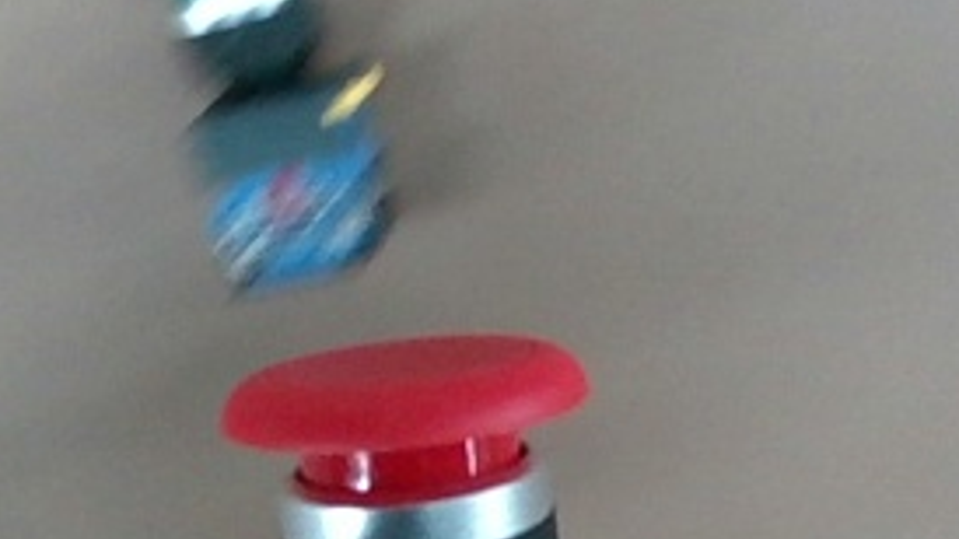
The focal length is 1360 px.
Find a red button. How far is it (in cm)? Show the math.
Location: (393, 418)
Endpoints: (231, 440), (582, 401)
Span in the image = sqrt((582 - 231)^2 + (440 - 401)^2) = 353 px
Real span: about 3.9 cm
Distance = focal length * real span / span in the image = 1360 * 3.9 / 353 = 15.0 cm
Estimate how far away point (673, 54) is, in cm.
31.7
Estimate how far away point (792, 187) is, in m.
0.324
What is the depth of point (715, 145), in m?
0.322
